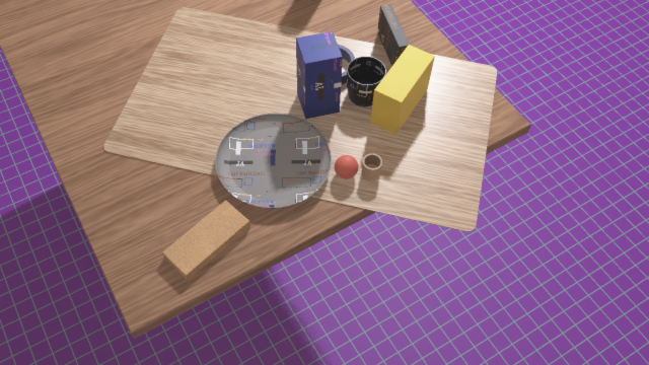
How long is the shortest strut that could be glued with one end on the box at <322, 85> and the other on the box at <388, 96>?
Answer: 6.3 cm
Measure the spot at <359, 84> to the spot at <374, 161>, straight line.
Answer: 14.9 cm
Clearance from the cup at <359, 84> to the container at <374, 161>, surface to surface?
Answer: 13.2 cm
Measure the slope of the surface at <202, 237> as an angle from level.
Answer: 0 deg
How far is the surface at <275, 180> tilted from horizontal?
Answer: 0 deg
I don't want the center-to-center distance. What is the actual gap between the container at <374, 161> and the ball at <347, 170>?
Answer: 0.6 cm
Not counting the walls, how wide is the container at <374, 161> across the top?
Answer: 2.9 cm
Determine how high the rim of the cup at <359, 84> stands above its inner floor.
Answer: 6.6 cm
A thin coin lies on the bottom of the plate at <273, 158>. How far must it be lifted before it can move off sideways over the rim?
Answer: 1.4 cm
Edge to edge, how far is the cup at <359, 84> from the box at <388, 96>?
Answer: 0.8 cm
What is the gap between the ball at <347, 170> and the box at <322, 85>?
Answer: 11.7 cm
